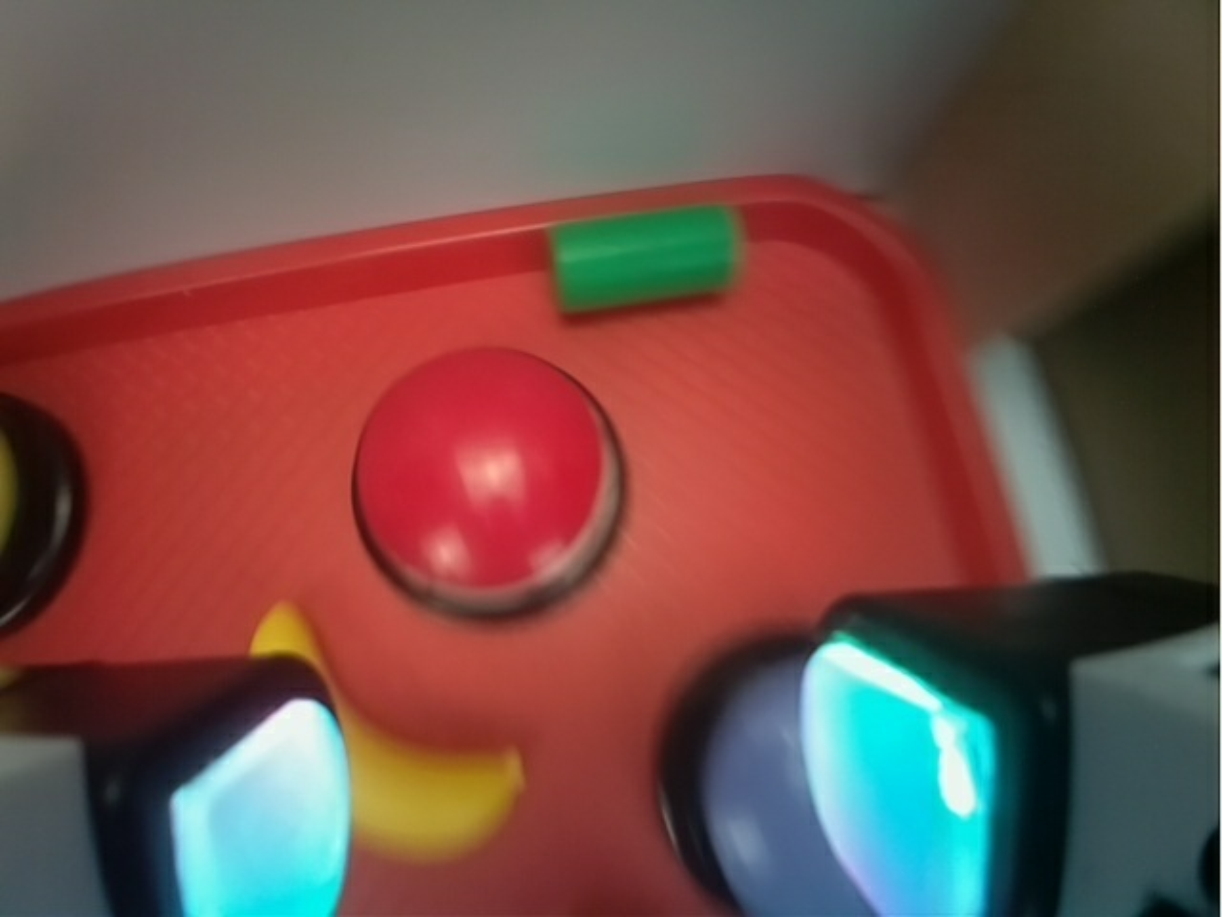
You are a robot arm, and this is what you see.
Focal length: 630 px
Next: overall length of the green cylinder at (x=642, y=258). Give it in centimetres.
6 centimetres
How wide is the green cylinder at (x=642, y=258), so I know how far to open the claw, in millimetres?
29 millimetres
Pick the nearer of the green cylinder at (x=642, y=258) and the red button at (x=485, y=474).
The red button
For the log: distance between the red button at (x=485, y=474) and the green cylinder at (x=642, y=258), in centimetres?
9 centimetres
